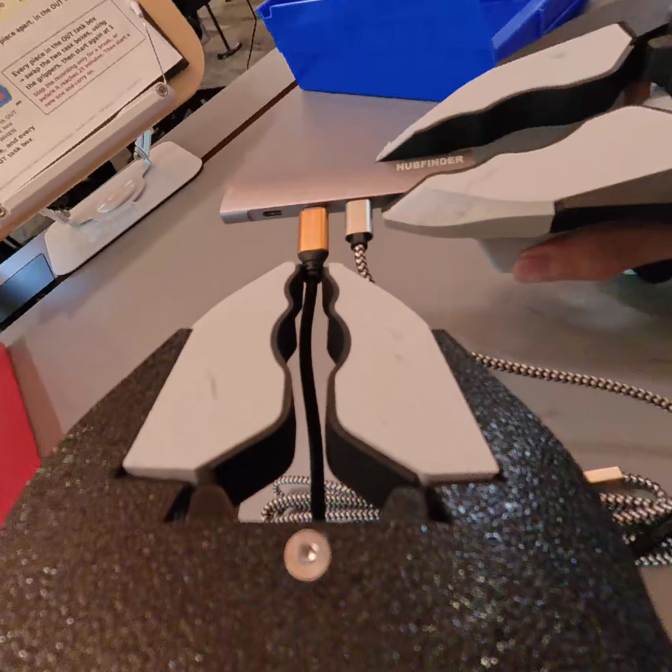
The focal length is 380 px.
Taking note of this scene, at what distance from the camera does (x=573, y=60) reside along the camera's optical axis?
0.423 ft

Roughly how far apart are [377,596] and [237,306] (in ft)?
0.235

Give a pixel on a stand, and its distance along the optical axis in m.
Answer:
(129,197), 0.454 m

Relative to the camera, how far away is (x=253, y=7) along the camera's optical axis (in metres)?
3.548

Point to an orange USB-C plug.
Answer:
(312,232)

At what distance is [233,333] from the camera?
9.1 centimetres

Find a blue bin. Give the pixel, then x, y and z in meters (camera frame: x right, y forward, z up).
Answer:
[444,10], at (0.083, 0.267, 0.250)

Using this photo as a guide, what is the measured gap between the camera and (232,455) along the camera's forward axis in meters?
0.066

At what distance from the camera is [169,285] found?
0.341 metres

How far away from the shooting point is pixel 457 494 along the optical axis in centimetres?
6.4

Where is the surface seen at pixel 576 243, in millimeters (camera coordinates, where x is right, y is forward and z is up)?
(86, 139, 35)

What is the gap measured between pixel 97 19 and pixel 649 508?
0.529m

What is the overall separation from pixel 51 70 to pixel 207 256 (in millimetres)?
224

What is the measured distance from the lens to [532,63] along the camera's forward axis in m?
0.135

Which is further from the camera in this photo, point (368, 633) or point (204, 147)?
point (204, 147)

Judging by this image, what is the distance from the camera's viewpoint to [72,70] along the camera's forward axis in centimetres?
31.3

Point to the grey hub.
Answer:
(313,155)

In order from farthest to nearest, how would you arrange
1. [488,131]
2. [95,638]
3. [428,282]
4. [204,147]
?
[204,147] → [428,282] → [488,131] → [95,638]

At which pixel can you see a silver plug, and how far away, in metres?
[357,220], 0.142 metres

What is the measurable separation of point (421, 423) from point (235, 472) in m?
0.035

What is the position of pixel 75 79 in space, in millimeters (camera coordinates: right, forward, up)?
(-247, 315, 244)

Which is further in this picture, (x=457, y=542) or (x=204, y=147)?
(x=204, y=147)
